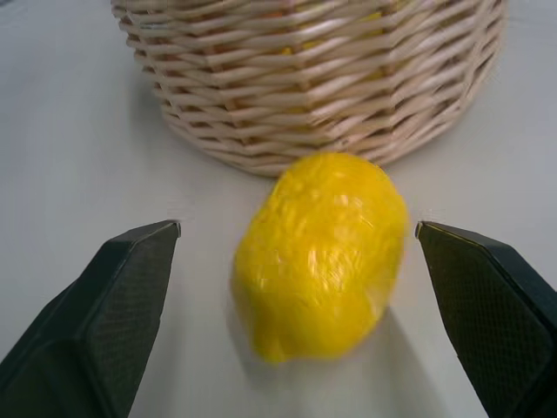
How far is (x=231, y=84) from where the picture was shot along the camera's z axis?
13.6 centimetres

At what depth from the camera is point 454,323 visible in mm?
81

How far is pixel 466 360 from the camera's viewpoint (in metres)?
0.076

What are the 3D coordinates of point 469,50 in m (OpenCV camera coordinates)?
(0.080, -0.065, 0.140)

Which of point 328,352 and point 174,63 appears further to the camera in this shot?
point 174,63

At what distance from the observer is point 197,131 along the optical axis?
16.9 centimetres

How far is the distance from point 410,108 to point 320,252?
8.4cm

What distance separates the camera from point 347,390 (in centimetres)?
11.6

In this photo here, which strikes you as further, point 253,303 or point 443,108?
point 443,108

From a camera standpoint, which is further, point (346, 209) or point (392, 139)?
point (392, 139)

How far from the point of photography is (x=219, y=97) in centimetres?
14.2

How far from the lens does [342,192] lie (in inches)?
4.29

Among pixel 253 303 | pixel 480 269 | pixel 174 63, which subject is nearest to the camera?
pixel 480 269

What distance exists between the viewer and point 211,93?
0.468 ft

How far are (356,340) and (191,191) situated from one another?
12.2 centimetres

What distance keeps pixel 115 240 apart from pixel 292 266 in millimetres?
46

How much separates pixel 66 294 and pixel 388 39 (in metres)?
0.124

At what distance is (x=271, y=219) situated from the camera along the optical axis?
0.111 m

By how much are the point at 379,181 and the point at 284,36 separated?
0.191 feet

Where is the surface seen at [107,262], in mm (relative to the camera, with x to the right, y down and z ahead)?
(-33, 11, 68)

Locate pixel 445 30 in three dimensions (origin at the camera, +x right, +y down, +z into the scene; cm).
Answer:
(6.4, -6.7, 12.7)

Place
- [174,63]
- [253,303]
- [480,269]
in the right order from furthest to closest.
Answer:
1. [174,63]
2. [253,303]
3. [480,269]
